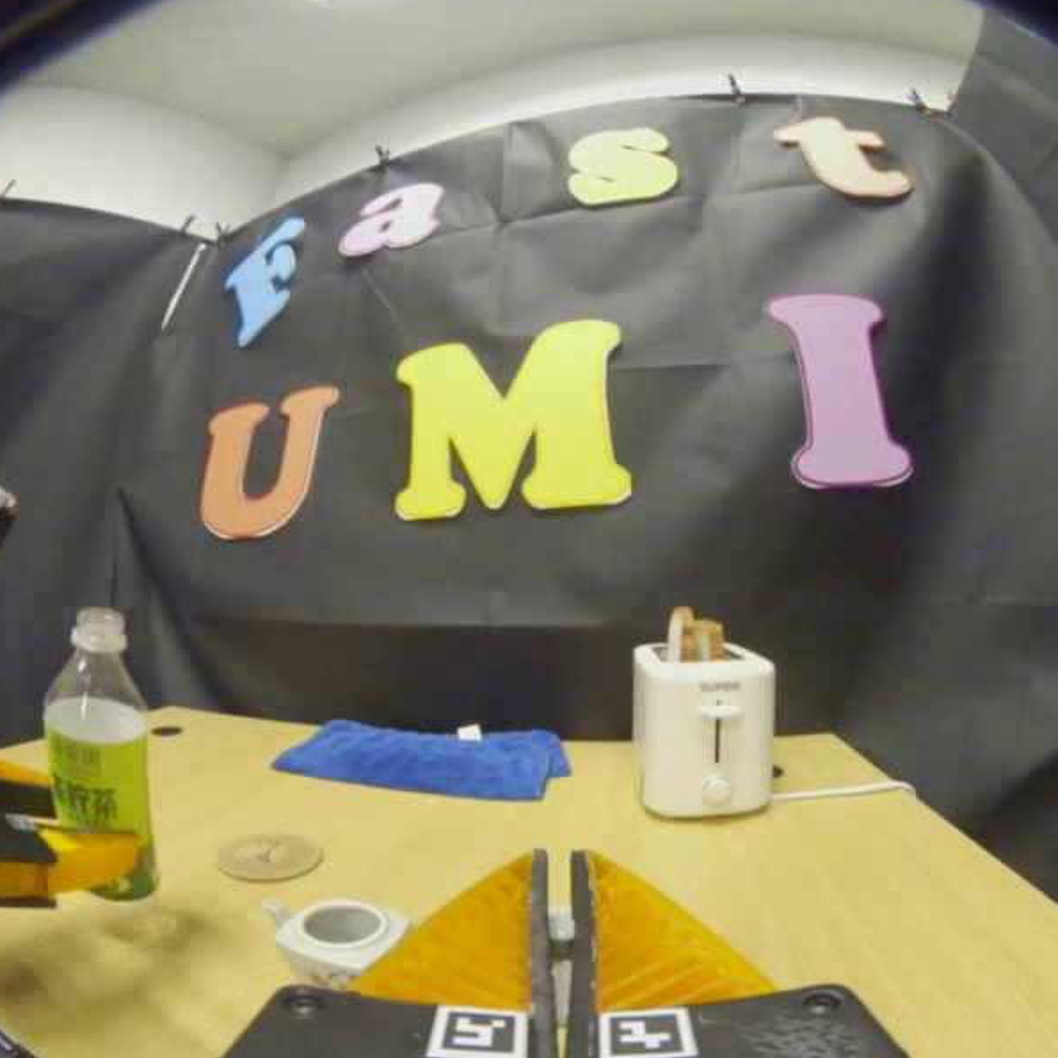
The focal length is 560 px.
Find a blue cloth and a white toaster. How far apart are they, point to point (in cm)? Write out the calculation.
Blue cloth: at (500, 767), depth ≈ 63.1 cm
White toaster: at (697, 701), depth ≈ 47.7 cm
Difference across the image ≈ 22.6 cm
Depth difference = 63.1 - 47.7 = 15.4 cm
Total distance = √(difference across the image² + depth difference²) = √(22.6² + 15.4²) = 27.3 cm
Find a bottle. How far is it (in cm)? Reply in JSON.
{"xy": [98, 713], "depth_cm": 21.1}
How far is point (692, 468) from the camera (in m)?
0.689
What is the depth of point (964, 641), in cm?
58.1
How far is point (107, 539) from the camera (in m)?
0.929
